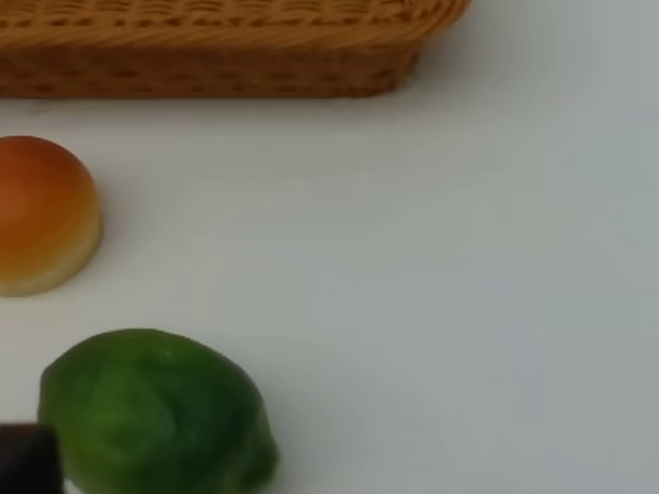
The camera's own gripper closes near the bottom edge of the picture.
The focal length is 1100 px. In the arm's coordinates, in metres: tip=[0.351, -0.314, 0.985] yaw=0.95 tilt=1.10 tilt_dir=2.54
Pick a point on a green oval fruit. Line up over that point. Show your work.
Green oval fruit: at (160, 426)
Going straight down, the gripper lands: below the picture
Gap right in the picture: about -0.097 m
Gap up in the picture: about 0.119 m
Picture right, in the arm's axes = (cos(yaw), sin(yaw)) = (cos(0.95), sin(0.95)) = (0.582, 0.813)
Picture up, in the arm's axes = (-sin(yaw), cos(yaw)) = (-0.813, 0.582)
Move = gap right * picture right + gap up * picture up = -0.097 * (0.582, 0.813) + 0.119 * (-0.813, 0.582) = (-0.153, -0.010) m
New position = tip + move = (0.351, -0.314) + (-0.153, -0.010) = (0.198, -0.324) m
Length of the move = sqrt((-0.153)^2 + (-0.010)^2) = 0.153 m
Lined up before the move (within 0.02 m)? 0.153 >= 0.02, so no
